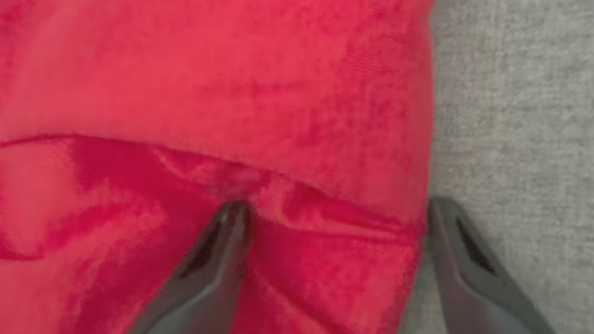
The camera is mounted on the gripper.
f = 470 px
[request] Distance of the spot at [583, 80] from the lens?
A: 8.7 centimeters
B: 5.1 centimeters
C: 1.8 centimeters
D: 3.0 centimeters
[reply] A
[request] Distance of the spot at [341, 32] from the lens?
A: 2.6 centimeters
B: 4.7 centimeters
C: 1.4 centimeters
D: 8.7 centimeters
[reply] D
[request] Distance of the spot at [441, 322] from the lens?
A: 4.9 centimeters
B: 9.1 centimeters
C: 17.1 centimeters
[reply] B
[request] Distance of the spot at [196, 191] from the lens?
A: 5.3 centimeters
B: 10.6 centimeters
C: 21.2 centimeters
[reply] B
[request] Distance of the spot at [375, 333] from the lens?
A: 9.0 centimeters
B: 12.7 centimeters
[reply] A
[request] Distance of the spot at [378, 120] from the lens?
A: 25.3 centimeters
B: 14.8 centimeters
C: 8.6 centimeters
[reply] C
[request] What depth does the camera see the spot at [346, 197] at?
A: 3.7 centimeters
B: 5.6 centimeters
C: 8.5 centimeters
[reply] C
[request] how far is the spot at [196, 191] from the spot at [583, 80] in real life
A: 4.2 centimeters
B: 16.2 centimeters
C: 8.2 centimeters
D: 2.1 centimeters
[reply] C
